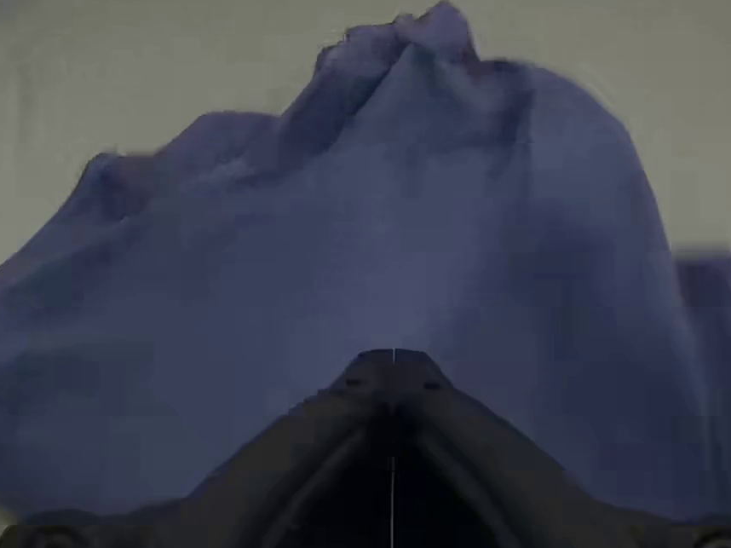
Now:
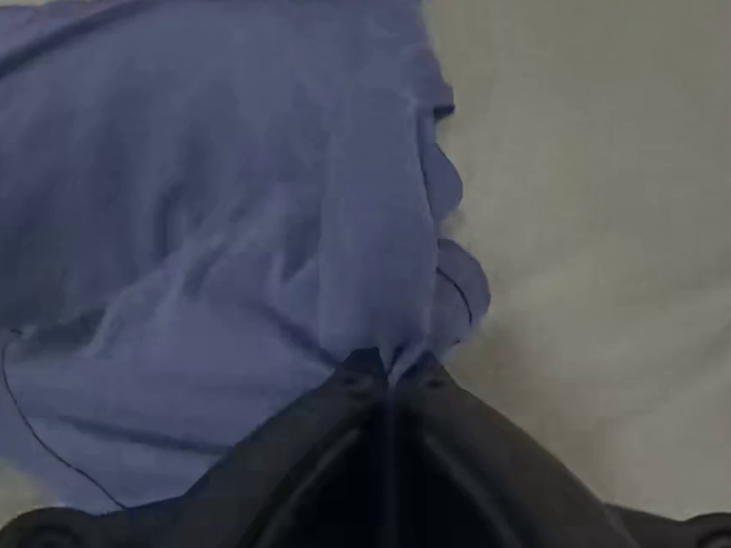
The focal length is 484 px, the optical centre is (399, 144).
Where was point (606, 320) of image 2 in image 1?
out of view
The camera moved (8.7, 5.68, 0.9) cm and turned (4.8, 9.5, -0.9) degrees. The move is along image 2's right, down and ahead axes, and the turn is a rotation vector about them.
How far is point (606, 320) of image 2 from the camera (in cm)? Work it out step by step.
Match in image 1: out of view, so can't triangulate
Depth ≈ 20.4 cm
